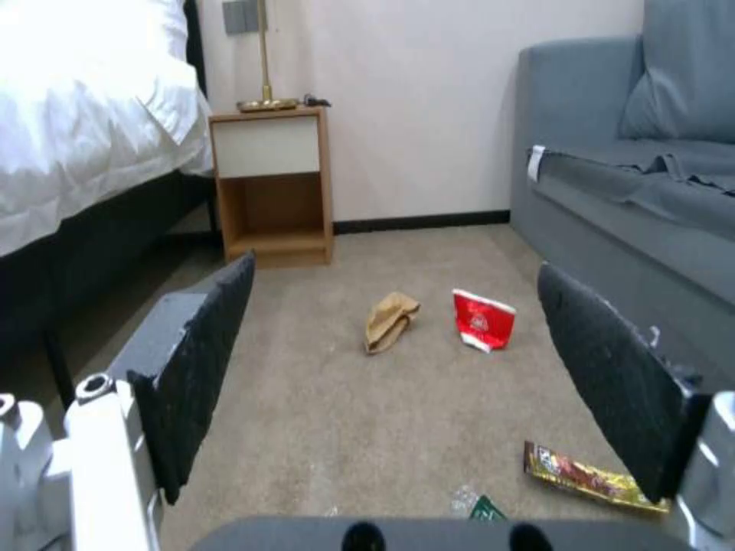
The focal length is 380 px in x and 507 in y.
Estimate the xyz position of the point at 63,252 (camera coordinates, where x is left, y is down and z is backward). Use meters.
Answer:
(0.613, -0.032, -0.748)

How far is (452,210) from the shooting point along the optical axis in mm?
1739

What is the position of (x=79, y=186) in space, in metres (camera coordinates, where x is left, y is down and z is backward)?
(0.564, -0.128, -0.726)

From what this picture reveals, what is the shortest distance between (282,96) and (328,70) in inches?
8.56

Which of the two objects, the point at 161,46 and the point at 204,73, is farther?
the point at 204,73

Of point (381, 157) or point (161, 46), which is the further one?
point (381, 157)

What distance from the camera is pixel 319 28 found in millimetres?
1562

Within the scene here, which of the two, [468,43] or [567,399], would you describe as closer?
[567,399]

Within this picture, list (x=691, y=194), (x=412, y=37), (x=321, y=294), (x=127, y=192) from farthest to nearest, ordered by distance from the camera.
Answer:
(x=412, y=37), (x=321, y=294), (x=127, y=192), (x=691, y=194)

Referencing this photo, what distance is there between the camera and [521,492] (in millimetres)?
623

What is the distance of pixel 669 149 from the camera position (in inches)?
42.88

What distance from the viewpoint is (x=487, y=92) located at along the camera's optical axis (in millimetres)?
1623

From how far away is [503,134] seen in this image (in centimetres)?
166.5

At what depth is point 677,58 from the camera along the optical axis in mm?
1265

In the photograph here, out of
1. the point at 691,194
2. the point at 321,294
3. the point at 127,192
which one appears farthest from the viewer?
the point at 321,294

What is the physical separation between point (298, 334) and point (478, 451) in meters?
0.548

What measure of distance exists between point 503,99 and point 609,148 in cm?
57.1

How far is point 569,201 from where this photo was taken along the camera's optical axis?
1.152 metres

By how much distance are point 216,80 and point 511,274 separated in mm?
1332

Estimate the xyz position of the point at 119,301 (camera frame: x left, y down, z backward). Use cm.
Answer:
(85.9, 7.3, -128.8)

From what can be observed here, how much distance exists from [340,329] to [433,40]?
105.6cm

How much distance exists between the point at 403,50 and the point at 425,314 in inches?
36.39

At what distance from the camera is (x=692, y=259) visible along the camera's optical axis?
70.5cm
